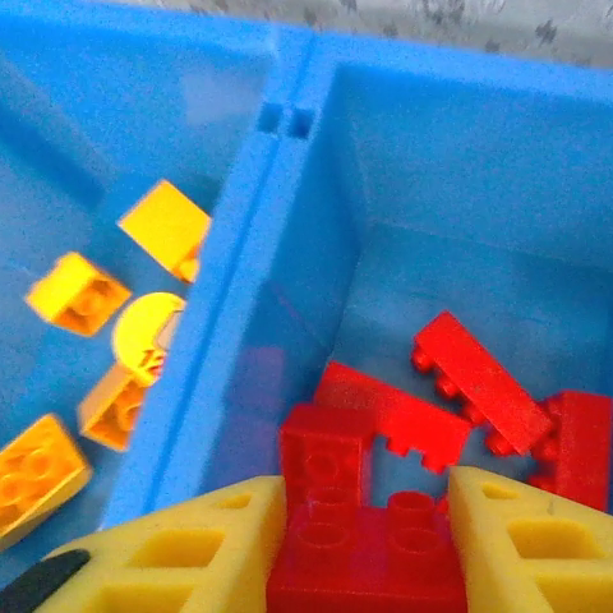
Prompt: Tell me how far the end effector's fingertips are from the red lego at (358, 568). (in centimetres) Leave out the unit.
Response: 1.5

